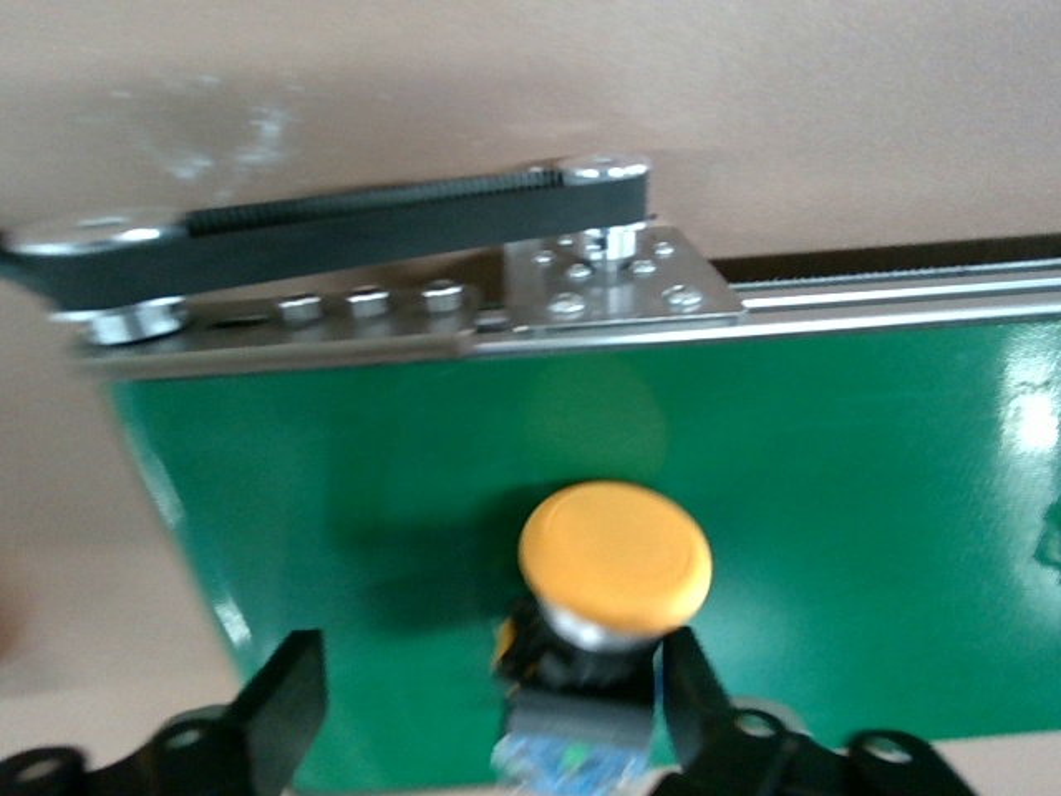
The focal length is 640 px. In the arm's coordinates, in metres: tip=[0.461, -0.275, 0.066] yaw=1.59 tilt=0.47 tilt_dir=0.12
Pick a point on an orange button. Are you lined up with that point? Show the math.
Orange button: at (614, 554)
Where the gripper would land: (495, 648)
Error right in the picture ~ 0.028 m
Error up in the picture ~ 0.039 m
Picture right, in the arm's axes = (cos(yaw), sin(yaw)) = (cos(1.59), sin(1.59)) = (-0.019, 1.000)
Picture up, in the arm's axes = (-sin(yaw), cos(yaw)) = (-1.000, -0.019)
Move = error right * picture right + error up * picture up = 0.028 * (-0.019, 1.000) + 0.039 * (-1.000, -0.019) = (-0.040, 0.027) m
New position = tip + move = (0.461, -0.275) + (-0.040, 0.027) = (0.421, -0.248) m
Distance to move = sqrt((-0.040)**2 + 0.027**2) = 0.048 m
Lined up (within 0.02 m)? 0.048 >= 0.02, so no
